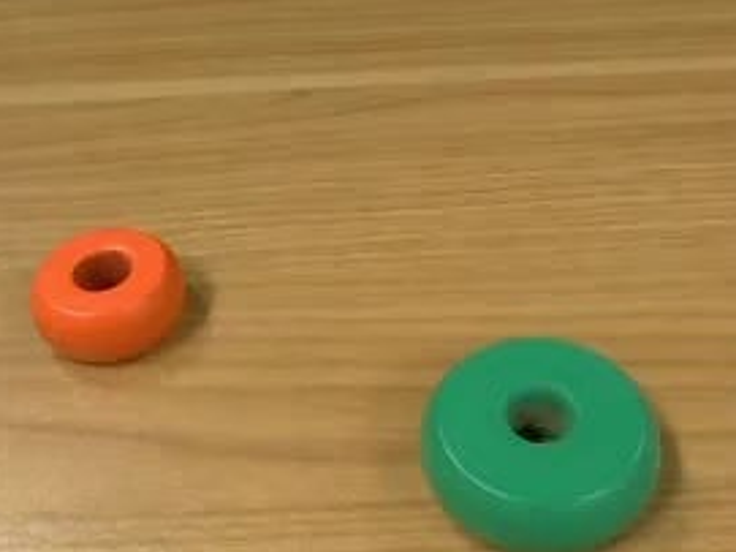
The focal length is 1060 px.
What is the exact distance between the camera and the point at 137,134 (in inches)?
15.48

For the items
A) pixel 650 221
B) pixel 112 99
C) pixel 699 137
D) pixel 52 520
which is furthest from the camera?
pixel 112 99

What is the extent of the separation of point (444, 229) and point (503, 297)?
0.118 feet

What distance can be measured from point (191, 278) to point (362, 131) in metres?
0.092

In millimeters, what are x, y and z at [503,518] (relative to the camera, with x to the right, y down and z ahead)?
(31, 55, 248)

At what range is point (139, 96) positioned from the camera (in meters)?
0.412

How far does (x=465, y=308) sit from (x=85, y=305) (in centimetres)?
11.0

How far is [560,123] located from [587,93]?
0.024 meters

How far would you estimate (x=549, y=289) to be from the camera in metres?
0.322

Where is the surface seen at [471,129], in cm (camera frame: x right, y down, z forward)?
(3.8, -5.4, 38.5)

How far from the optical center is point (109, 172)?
1.236 feet

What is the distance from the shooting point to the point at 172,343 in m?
0.314

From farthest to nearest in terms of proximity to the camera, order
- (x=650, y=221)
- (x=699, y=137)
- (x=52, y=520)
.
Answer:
(x=699, y=137) > (x=650, y=221) > (x=52, y=520)

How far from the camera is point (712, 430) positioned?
28.0cm

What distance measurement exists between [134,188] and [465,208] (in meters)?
0.115

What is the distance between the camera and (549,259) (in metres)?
0.331

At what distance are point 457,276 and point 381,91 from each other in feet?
0.350

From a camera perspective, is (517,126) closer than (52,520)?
No

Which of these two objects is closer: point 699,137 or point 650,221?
point 650,221

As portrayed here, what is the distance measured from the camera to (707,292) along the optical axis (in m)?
0.317

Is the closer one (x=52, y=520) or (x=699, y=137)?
(x=52, y=520)

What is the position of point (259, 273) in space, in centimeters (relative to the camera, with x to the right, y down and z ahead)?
(-3.4, -0.1, 33.5)

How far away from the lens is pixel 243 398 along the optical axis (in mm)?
298
